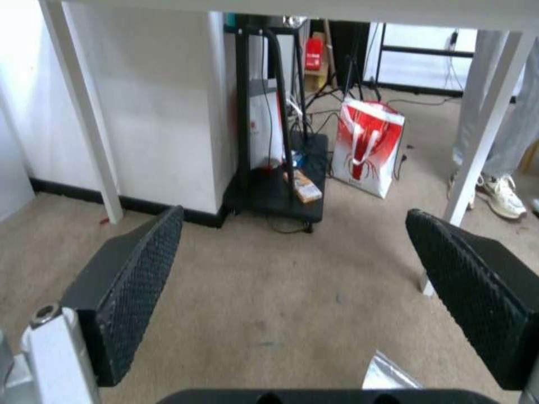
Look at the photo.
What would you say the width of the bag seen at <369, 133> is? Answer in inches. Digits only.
10.9

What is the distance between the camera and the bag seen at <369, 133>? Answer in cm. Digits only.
124.4

